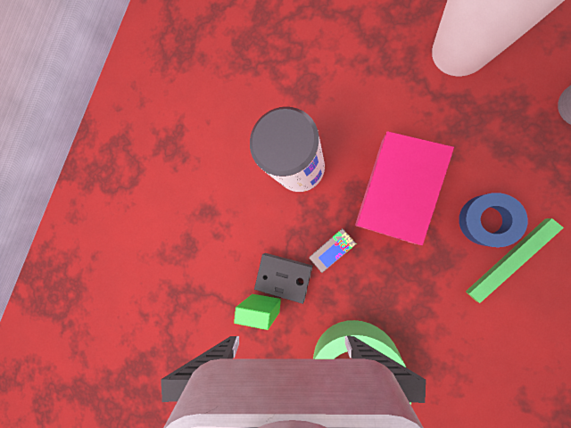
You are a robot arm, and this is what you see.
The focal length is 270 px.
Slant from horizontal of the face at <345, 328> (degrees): 90°
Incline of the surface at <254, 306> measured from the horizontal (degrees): 89°
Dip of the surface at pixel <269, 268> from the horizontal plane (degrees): 0°
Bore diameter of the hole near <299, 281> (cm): 1 cm
